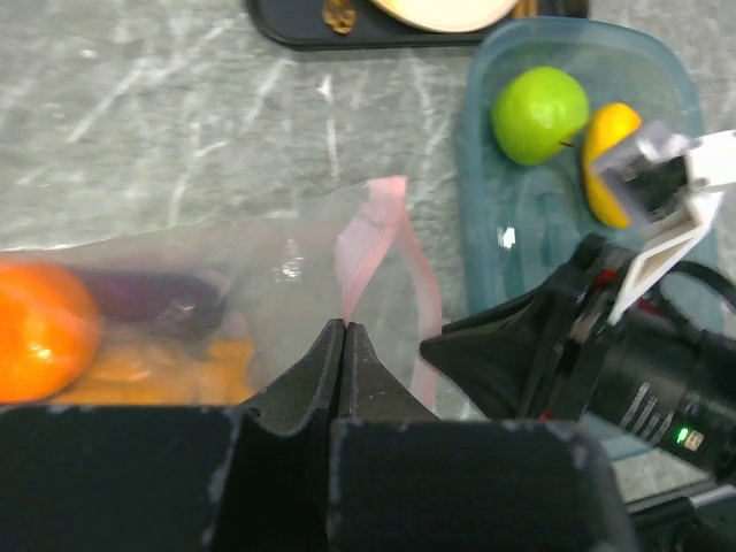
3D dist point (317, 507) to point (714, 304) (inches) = 24
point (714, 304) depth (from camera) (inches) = 20
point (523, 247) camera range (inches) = 17
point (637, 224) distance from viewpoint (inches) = 7
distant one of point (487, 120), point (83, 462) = point (487, 120)
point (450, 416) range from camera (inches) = 16
